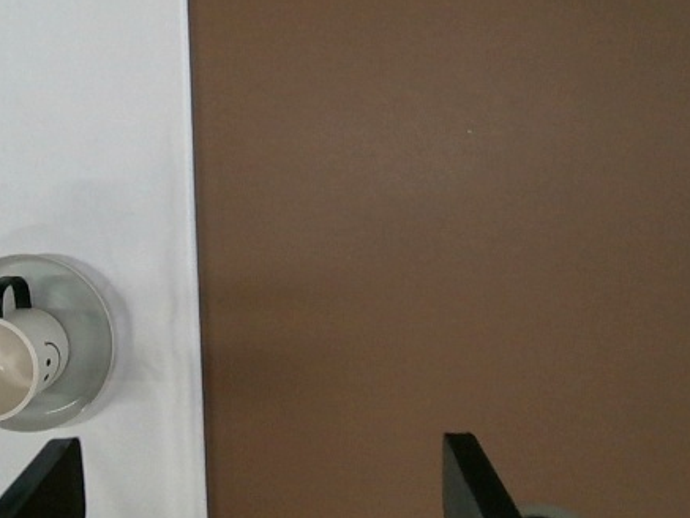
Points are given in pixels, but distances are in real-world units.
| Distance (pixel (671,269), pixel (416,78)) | 32.6 centimeters |
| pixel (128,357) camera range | 63.3 centimeters |
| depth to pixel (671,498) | 66.4 centimeters |
